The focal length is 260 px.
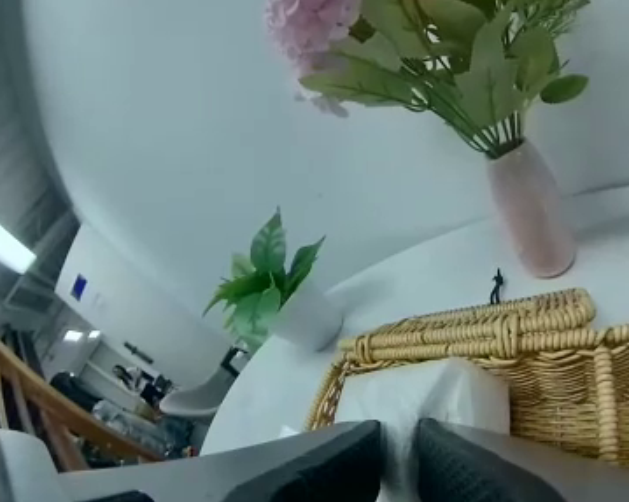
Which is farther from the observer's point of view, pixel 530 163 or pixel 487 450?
pixel 530 163

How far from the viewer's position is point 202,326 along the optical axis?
8.409 ft

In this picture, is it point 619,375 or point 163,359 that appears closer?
point 619,375

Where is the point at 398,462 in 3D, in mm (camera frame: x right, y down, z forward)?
(30, 90, 87)

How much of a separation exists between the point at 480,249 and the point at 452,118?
19.1cm

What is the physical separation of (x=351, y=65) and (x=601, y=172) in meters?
0.292

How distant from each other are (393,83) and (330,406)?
22.9 centimetres

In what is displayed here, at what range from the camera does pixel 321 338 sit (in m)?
0.391

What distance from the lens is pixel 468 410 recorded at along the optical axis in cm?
9.1

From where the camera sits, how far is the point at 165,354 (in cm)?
268.9

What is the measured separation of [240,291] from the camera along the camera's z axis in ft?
1.189

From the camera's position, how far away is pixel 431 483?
7.2 centimetres

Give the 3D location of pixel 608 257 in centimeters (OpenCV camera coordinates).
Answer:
(25.6, -0.5, 14.2)

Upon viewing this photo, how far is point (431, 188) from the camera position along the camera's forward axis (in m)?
0.340

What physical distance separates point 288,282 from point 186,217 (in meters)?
0.585

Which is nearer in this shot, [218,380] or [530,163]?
[530,163]

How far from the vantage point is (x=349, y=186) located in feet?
1.377

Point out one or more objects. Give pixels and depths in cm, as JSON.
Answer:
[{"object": "tissue", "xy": [438, 397], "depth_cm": 9.6}]
